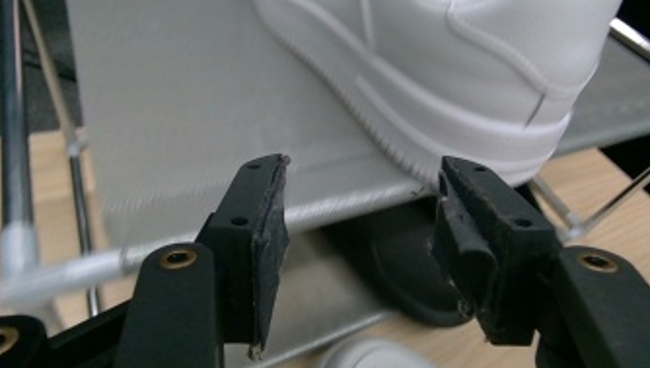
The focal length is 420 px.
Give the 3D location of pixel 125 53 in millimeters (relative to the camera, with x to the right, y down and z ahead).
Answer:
(-106, -69, 221)

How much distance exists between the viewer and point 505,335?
0.08m

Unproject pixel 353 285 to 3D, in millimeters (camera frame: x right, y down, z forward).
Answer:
(24, 86, 365)

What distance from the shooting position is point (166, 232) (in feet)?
0.50

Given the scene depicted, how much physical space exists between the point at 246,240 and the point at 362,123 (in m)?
0.15

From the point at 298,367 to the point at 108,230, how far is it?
0.710 feet

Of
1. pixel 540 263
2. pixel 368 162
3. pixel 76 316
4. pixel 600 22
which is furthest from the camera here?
pixel 76 316

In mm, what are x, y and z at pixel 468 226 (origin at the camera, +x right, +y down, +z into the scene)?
(30, 9, 87)

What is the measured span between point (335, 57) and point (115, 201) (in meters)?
0.13

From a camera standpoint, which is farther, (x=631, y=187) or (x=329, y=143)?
(x=631, y=187)

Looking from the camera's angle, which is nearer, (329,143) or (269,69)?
(329,143)

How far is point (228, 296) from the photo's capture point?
78mm

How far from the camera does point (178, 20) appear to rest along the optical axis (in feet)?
0.83

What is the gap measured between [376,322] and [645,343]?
31.1cm

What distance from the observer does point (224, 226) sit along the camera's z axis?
75 mm

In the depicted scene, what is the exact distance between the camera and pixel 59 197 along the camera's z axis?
0.37m

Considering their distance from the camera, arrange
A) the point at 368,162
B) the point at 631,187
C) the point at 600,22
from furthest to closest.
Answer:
the point at 631,187 > the point at 368,162 > the point at 600,22

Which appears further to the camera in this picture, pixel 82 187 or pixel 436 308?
pixel 82 187

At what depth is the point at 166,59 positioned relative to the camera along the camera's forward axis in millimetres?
225

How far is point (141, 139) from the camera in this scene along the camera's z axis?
0.18 m

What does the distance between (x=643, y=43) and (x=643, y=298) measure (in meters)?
0.39

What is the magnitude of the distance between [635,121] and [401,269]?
19.5cm

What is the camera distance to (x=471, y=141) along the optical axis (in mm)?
178
